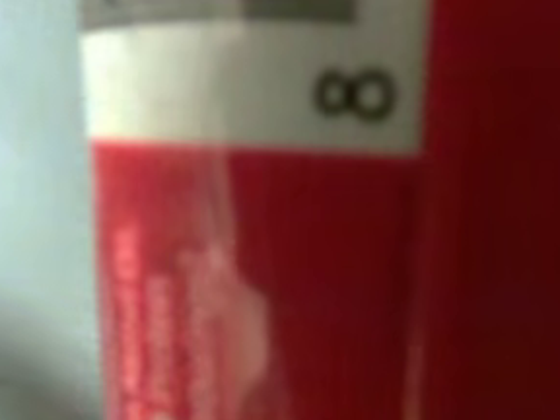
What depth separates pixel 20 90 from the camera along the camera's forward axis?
0.149m

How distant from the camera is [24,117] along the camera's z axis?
149mm

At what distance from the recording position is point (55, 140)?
5.84 inches

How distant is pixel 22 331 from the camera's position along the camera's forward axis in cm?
15.2

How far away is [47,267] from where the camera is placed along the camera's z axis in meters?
0.151

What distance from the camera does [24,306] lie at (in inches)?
5.98

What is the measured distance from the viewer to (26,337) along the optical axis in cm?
15.2
